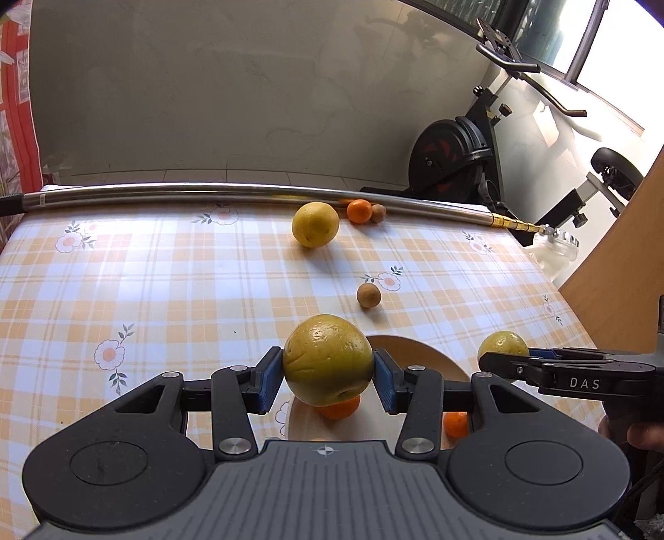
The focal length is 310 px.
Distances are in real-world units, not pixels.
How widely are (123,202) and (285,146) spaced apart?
115.6cm

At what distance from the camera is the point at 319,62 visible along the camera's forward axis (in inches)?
42.71

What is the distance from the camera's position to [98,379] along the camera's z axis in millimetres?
203

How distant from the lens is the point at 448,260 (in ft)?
1.493

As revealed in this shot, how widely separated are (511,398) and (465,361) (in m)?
0.278

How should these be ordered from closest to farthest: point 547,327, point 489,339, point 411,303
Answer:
point 489,339 → point 411,303 → point 547,327

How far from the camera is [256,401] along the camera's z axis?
0.319 ft

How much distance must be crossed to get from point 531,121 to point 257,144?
4.227 ft

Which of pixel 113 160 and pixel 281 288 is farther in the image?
pixel 113 160

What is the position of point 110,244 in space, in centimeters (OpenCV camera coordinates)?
(-25.6, -4.3, 30.2)

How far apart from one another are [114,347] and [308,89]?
51.47 inches

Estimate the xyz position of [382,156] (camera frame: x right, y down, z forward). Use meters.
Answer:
(0.296, -0.658, 1.540)

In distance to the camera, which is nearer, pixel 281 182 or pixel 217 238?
pixel 217 238

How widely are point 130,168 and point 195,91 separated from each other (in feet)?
1.583

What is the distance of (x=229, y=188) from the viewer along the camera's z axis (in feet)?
1.296

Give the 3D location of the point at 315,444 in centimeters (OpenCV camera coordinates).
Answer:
(-0.2, 3.6, 6.1)

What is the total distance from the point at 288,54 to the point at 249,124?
0.367 metres

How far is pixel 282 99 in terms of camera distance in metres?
1.183

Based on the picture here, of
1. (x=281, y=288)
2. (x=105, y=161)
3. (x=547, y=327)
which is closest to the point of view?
(x=281, y=288)

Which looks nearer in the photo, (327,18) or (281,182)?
(327,18)

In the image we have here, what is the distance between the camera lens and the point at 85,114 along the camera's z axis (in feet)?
2.939

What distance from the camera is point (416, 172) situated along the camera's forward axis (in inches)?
55.23

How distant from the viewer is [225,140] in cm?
126.0
